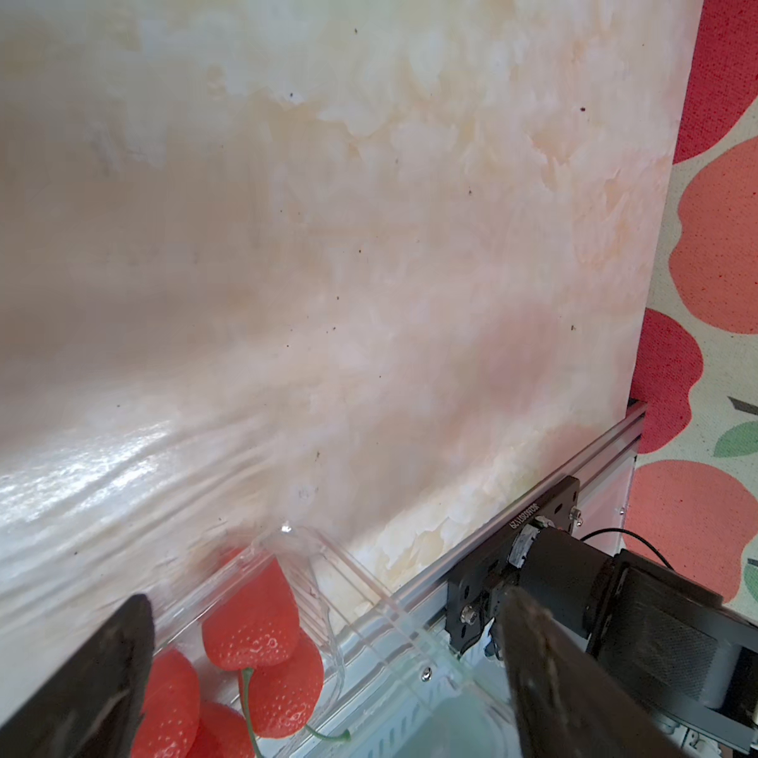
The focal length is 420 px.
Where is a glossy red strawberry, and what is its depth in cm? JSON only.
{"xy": [250, 630], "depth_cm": 16.9}
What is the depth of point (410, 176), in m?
0.205
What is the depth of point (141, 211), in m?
0.135
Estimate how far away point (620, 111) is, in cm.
33.0
